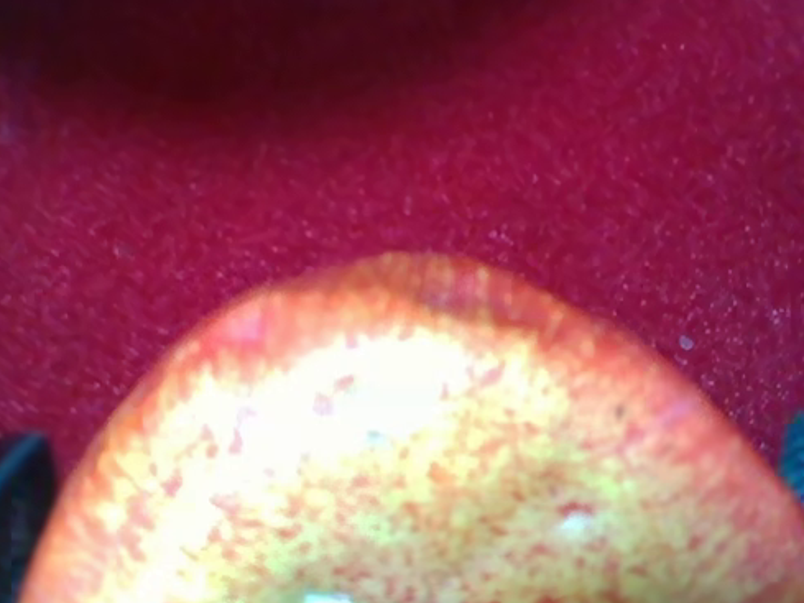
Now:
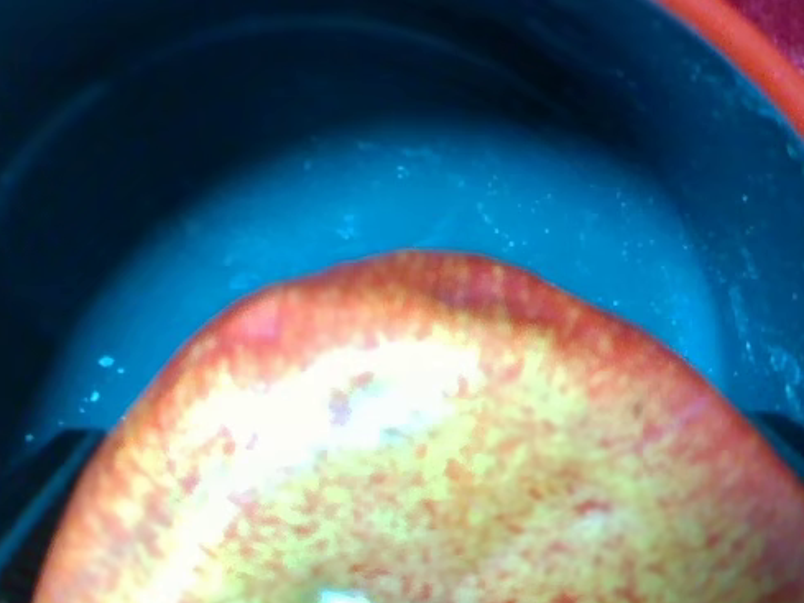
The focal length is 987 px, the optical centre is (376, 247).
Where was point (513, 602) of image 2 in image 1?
moved
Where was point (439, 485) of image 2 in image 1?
moved
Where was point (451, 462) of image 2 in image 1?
moved
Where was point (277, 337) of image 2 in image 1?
moved
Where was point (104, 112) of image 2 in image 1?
out of view
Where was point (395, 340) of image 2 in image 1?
moved
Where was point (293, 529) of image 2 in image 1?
moved
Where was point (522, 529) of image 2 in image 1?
moved
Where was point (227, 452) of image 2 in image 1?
moved
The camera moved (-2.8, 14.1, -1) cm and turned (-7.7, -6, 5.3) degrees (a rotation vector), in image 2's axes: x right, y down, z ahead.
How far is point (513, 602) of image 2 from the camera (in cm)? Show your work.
Same point in image 1: it moved, so can't triangulate
Depth by eye ≈ 7.9 cm
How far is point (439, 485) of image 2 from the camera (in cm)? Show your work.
Same point in image 1: it moved, so can't triangulate
Depth by eye ≈ 7.8 cm
